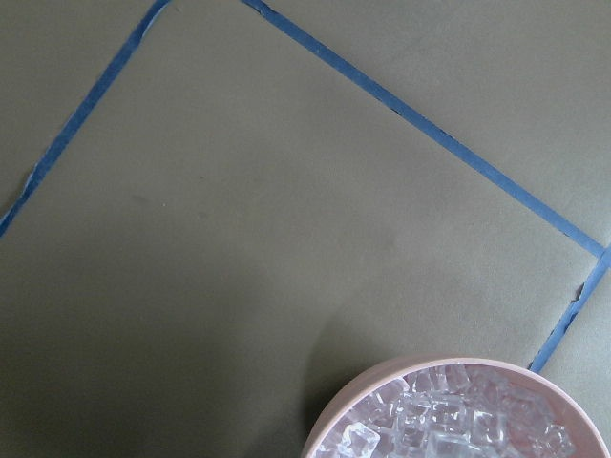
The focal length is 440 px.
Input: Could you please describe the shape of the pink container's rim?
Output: The rim is rounded.
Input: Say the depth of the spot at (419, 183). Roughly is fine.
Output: about 350mm
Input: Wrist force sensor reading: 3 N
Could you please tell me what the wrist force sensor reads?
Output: It reads 3 N.
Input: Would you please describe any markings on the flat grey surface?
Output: Blue lines run across the grey surface.
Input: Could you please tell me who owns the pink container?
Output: I'm sorry, but the photo can't show who owns it.
